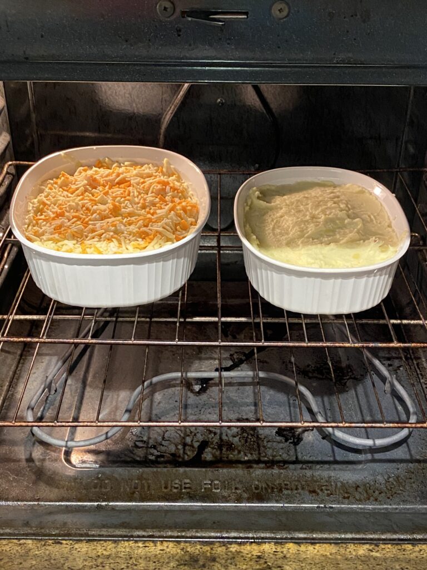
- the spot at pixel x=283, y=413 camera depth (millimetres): 980
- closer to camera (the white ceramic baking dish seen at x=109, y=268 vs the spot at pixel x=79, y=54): spot at pixel x=79, y=54
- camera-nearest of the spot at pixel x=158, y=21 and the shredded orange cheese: spot at pixel x=158, y=21
